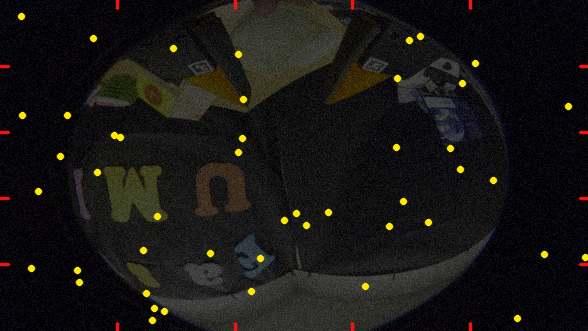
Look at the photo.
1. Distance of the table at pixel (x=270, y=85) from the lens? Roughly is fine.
62 centimeters
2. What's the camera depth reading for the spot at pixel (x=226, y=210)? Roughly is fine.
75 centimeters
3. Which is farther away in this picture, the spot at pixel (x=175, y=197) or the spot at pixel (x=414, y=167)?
the spot at pixel (x=414, y=167)
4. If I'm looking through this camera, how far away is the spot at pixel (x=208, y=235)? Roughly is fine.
64 centimeters
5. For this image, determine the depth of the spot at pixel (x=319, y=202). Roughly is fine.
96 centimeters
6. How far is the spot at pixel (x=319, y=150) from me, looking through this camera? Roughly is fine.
96 centimeters
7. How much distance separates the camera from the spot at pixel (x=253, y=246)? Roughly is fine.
82 centimeters
